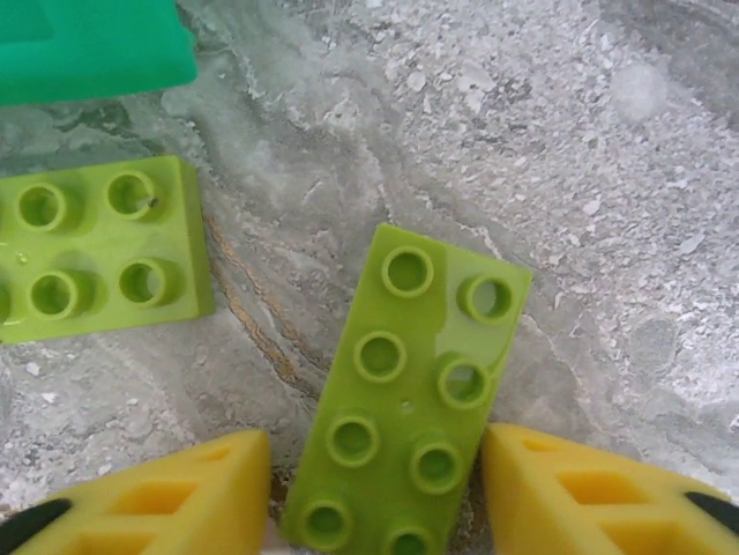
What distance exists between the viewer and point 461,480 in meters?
0.08

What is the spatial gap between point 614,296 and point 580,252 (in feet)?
0.04

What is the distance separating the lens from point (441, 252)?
82 millimetres

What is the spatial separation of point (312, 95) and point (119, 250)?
4.9cm

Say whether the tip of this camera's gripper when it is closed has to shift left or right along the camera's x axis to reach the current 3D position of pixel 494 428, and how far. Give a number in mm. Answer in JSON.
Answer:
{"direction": "right", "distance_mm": 23}

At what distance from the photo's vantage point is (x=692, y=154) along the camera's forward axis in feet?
0.31

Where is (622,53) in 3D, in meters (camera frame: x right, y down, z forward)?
(0.054, -0.048, 0.096)

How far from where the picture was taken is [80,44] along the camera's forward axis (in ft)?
0.20

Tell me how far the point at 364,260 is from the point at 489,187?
1.20 inches

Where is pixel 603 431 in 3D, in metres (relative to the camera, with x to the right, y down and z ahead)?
(0.050, 0.033, 0.096)

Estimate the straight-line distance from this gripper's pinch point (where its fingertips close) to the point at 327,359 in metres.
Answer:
0.02

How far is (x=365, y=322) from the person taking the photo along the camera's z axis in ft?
0.27

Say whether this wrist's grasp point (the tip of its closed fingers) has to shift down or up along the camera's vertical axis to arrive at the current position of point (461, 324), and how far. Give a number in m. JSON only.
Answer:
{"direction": "up", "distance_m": 0.027}

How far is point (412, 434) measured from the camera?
8.4 centimetres

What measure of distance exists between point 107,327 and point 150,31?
5.4 centimetres

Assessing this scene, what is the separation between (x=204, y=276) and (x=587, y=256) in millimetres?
79

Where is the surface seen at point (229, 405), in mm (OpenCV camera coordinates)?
(-30, 27, 95)

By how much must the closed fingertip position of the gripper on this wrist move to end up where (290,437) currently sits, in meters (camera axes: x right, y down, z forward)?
(-0.018, -0.002, 0.002)

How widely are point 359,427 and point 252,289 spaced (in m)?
0.04

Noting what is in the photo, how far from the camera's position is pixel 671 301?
96 mm

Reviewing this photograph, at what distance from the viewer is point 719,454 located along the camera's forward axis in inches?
3.77

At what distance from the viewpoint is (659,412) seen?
0.10m
